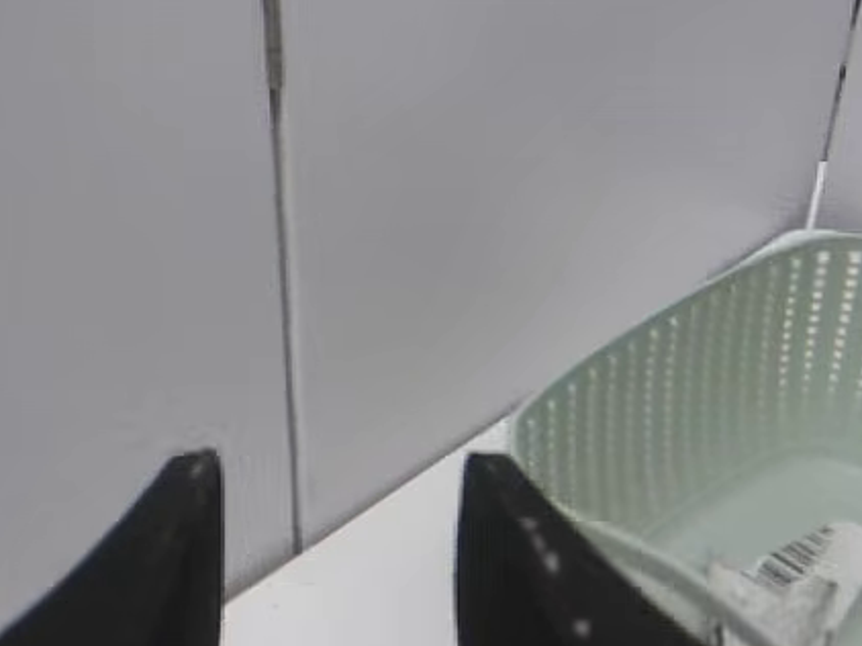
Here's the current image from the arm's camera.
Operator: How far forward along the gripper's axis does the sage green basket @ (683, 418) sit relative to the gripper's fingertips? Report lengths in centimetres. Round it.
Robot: Approx. 23 cm.
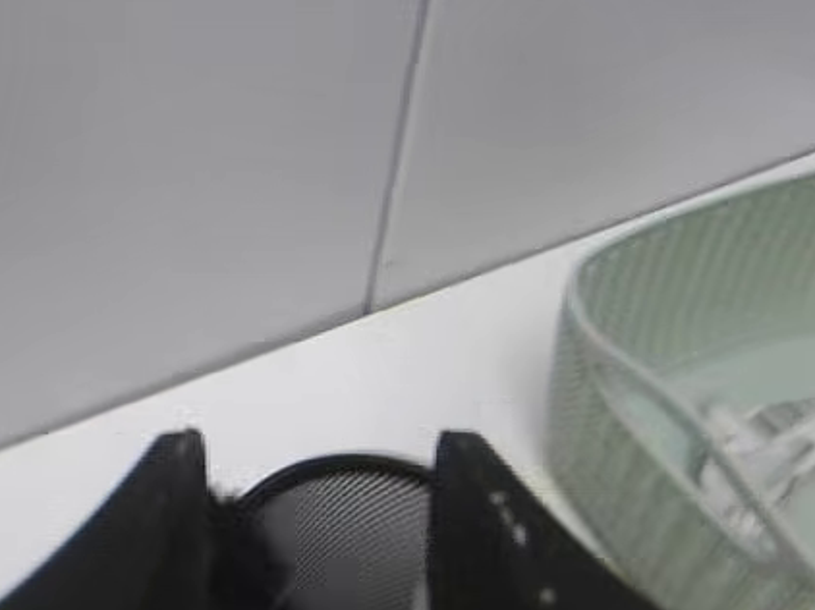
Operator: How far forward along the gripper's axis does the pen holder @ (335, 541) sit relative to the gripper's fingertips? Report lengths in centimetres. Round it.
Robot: Approx. 9 cm.
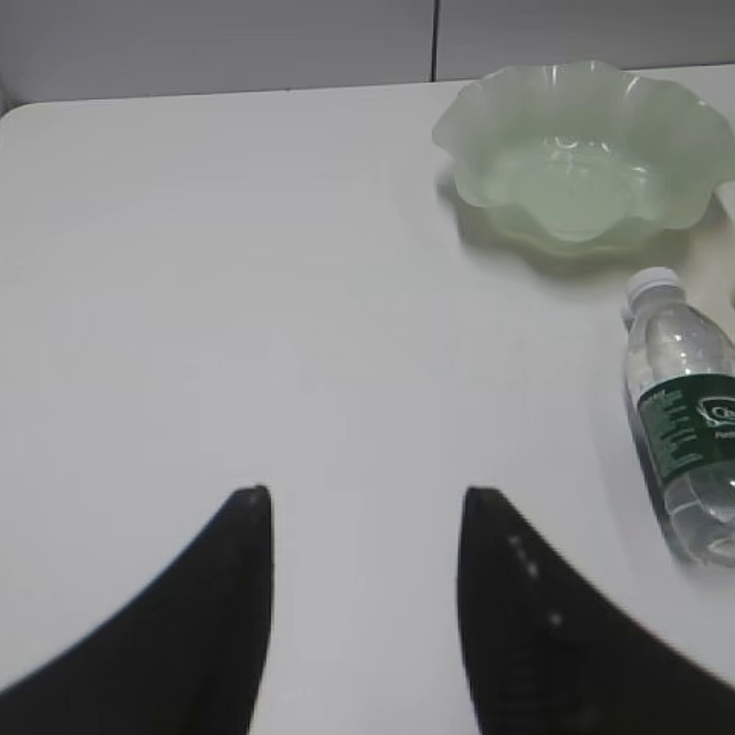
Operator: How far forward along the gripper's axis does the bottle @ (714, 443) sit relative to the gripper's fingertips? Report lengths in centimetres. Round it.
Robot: Approx. 22 cm.
